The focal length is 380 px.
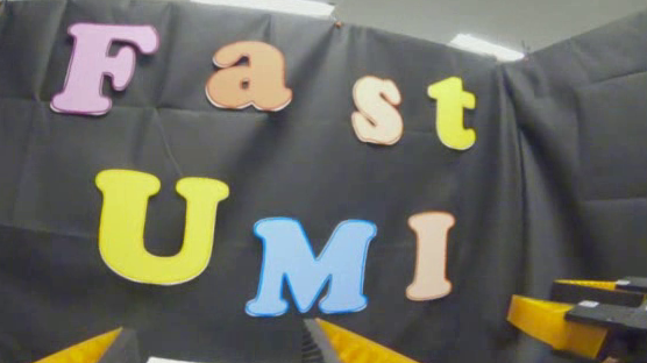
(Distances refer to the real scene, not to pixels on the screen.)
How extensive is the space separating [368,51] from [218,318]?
3.465 feet

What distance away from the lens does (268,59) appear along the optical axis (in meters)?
1.083

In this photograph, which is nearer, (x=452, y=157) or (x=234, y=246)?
(x=234, y=246)

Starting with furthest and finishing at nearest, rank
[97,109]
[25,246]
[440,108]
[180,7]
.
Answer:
[440,108], [180,7], [97,109], [25,246]

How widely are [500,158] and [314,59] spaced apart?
0.775 meters

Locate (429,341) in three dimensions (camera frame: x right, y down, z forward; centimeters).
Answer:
(39.2, 59.6, 111.2)

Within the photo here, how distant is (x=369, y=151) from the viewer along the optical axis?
1.141 m

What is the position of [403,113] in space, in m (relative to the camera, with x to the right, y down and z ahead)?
(0.273, -0.248, 1.204)

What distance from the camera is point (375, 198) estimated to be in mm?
1126

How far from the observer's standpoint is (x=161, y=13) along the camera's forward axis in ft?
3.310

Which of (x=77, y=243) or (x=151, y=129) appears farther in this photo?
(x=151, y=129)

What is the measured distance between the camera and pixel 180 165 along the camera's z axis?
94.4 centimetres

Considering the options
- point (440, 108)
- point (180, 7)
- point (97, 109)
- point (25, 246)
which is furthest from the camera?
point (440, 108)

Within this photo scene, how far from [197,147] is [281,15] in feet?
1.953

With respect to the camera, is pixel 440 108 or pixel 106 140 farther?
pixel 440 108

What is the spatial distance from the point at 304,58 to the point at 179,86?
1.332 ft

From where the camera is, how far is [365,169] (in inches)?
44.42

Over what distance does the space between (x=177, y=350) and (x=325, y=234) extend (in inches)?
21.89

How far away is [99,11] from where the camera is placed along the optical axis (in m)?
0.932

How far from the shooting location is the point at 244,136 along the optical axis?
40.15 inches

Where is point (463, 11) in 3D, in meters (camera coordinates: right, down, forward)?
(1.273, -1.531, 2.649)

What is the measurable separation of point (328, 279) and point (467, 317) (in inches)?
21.73

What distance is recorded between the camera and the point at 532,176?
1.074 meters
